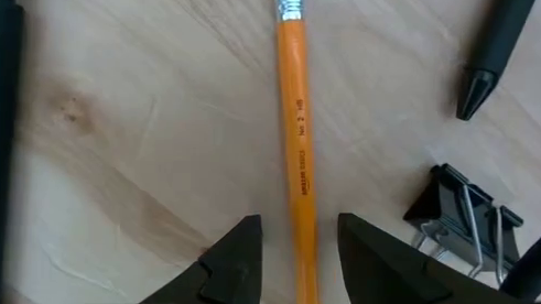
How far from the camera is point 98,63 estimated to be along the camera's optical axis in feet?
0.31

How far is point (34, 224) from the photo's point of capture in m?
0.10

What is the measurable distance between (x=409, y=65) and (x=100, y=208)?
0.10 metres

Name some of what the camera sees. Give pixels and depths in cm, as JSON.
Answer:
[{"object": "orange pencil", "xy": [296, 160], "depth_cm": 10.1}, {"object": "black binder clip", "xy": [464, 226], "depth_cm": 10.1}]

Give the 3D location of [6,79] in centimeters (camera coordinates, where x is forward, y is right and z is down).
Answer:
(8.8, -6.6, -1.8)

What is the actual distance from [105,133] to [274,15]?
0.185 feet

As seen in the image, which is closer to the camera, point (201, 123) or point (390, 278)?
point (390, 278)

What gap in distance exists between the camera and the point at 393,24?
10.1 cm

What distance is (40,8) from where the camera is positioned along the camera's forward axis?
91mm

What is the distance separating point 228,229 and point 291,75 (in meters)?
0.05

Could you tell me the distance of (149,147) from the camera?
9.9cm

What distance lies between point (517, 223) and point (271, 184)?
0.08 m

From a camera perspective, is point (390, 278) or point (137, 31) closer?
point (390, 278)

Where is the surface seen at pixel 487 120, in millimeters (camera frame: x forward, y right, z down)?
(108, 65, -9)

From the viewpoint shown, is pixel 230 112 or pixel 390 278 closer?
pixel 390 278

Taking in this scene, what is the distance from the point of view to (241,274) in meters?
0.07

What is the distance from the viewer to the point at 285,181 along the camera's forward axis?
0.10 m

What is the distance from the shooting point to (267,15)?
9.7 centimetres
